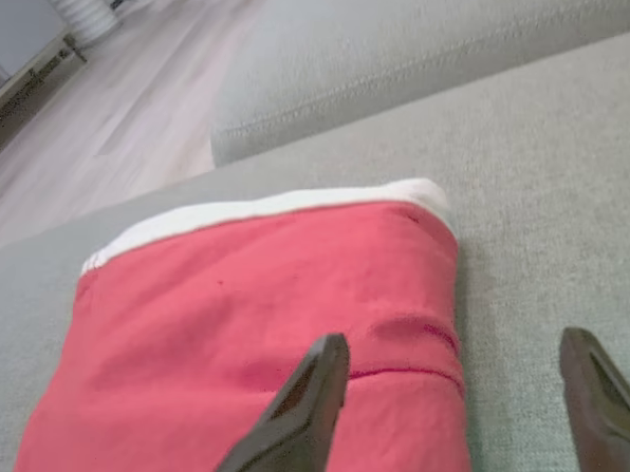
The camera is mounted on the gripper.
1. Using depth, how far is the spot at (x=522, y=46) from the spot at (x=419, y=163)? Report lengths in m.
0.236 m
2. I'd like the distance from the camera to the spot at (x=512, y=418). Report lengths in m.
0.140 m
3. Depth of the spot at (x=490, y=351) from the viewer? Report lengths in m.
0.160 m
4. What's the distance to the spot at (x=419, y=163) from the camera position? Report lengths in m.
0.265 m
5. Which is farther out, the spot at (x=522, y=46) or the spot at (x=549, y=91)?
The spot at (x=522, y=46)
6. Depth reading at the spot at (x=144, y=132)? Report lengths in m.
1.854 m
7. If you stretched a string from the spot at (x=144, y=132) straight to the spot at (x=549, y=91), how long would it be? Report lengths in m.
1.729 m
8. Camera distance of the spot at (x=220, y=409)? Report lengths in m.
0.151 m
